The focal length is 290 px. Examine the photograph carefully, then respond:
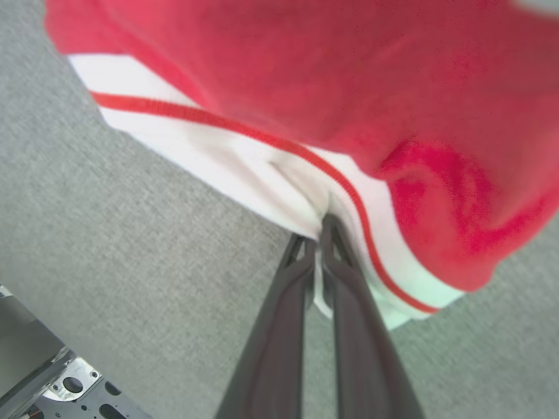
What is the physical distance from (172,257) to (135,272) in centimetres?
1.9

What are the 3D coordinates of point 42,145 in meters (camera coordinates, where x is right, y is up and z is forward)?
(-0.095, 0.026, 0.122)

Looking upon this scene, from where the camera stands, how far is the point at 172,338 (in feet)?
0.445

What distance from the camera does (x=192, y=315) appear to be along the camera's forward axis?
0.425ft

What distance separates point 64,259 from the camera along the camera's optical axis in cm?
13.6

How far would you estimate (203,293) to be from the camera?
12.5 cm

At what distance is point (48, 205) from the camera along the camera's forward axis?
12.9 cm

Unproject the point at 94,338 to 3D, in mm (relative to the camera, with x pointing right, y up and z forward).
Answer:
(-87, -61, 143)

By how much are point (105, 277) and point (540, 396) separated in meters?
0.188

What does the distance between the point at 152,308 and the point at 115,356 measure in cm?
3.4

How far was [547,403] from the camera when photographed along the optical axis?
9.6 cm

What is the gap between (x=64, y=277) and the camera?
0.452ft

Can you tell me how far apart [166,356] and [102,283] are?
0.147 feet

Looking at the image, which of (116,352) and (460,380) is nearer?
(460,380)

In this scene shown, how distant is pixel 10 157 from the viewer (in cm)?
12.6

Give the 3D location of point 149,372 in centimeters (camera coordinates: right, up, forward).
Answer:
(-6.2, -7.8, 14.2)

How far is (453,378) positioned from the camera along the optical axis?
0.321 ft

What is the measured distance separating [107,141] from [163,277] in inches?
2.39

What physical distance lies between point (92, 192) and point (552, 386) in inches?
7.86
